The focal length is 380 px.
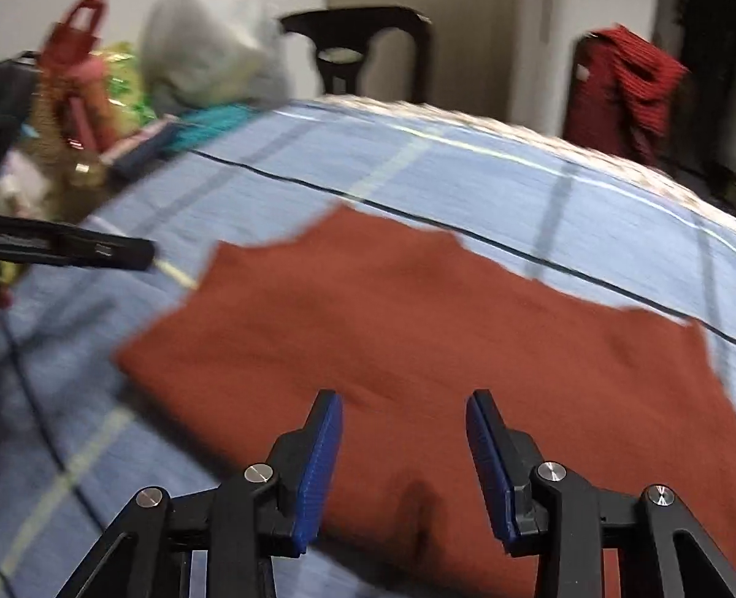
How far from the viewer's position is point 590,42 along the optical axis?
72.1cm

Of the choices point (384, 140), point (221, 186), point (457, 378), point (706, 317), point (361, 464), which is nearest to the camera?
point (361, 464)

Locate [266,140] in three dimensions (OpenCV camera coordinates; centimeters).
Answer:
(-13.2, -20.1, 43.9)

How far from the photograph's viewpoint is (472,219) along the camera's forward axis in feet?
0.97

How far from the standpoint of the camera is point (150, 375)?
0.18 meters

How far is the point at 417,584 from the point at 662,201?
42.0 centimetres

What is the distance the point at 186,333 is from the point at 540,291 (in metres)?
0.22

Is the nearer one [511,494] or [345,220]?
[511,494]

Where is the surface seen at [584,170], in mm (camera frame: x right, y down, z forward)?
(234, -144, 349)

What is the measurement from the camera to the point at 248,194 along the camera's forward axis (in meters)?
0.34

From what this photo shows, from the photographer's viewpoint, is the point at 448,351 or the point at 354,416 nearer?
the point at 354,416

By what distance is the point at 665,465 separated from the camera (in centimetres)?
13.1

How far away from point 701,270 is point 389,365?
0.29 m

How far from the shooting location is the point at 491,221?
29.3 cm

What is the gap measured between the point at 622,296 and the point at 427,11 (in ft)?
3.19

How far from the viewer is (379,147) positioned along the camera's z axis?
1.309 ft

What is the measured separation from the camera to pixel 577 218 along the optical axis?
29.0cm

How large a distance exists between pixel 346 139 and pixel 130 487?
404 millimetres

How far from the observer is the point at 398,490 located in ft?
0.45

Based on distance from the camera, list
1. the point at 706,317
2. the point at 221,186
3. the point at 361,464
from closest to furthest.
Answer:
the point at 361,464 → the point at 706,317 → the point at 221,186

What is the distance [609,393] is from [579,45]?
105.7 centimetres

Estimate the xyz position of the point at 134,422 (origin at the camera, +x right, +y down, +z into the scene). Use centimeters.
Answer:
(-13.4, 6.8, 17.5)

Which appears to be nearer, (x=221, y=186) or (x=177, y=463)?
(x=177, y=463)
